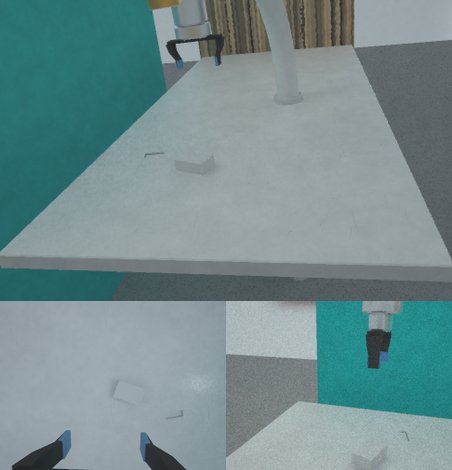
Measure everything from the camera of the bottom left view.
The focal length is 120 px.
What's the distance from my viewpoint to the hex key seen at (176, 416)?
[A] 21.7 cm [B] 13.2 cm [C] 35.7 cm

[C]

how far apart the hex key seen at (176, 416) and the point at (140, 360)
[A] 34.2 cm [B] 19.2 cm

[B]

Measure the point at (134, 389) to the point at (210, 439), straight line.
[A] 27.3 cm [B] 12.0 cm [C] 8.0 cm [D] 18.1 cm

[A]

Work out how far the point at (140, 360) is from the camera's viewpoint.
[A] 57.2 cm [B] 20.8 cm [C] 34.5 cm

[C]

